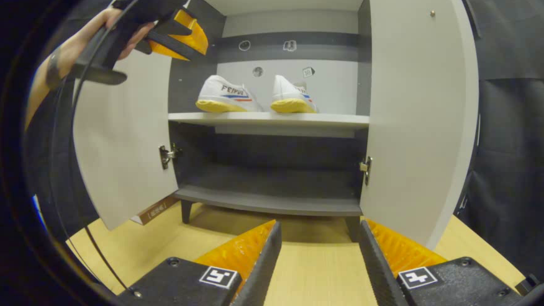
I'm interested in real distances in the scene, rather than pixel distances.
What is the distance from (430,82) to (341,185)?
38.1cm

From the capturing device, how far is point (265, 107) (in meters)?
0.650

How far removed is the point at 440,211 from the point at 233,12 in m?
0.845

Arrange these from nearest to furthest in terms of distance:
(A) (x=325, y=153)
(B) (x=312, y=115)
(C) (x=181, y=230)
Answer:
(B) (x=312, y=115) < (C) (x=181, y=230) < (A) (x=325, y=153)

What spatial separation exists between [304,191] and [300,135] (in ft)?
0.757

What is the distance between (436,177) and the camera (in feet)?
0.406

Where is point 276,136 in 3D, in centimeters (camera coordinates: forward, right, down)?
(63.3, 1.2, -6.0)

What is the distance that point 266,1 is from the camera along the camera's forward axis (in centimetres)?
47.8

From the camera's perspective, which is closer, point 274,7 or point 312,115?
point 312,115

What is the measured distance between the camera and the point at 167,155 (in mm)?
442

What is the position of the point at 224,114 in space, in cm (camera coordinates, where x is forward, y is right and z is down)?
(39.5, -10.1, -8.8)

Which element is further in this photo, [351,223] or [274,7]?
[274,7]

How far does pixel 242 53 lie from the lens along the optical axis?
2.025 feet

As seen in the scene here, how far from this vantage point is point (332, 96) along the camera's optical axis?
58.4 cm

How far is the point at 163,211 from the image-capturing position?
21.86 inches

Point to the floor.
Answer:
(317,303)

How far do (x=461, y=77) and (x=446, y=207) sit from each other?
4.65 inches

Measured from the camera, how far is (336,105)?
58.8cm
